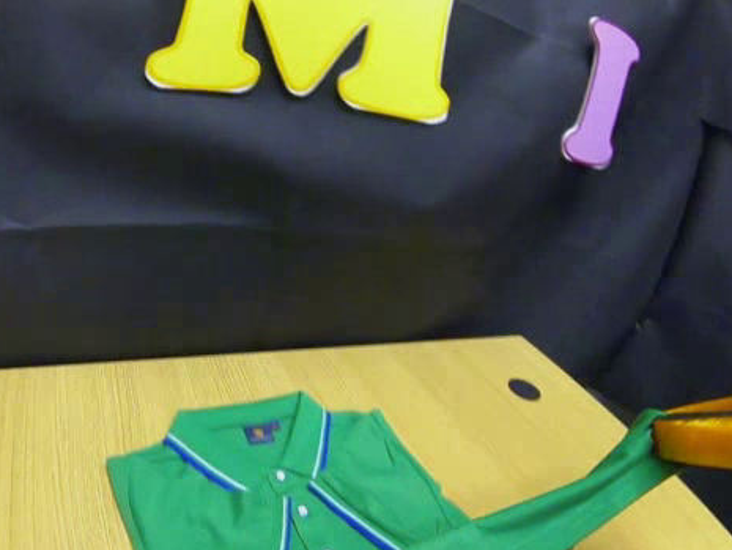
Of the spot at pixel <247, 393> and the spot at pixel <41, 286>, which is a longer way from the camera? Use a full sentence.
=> Of the spot at pixel <247, 393> and the spot at pixel <41, 286>, the one sitting further away is the spot at pixel <247, 393>.
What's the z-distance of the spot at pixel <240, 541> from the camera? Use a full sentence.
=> The estimated depth of the spot at pixel <240, 541> from the camera is 0.315 meters.
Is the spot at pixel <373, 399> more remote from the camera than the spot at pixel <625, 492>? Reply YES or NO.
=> YES
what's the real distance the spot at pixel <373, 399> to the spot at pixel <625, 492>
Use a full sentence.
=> The direct distance between the spot at pixel <373, 399> and the spot at pixel <625, 492> works out to 0.368 meters.
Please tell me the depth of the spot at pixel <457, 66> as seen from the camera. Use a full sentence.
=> The spot at pixel <457, 66> appears at a camera distance of 0.556 meters.
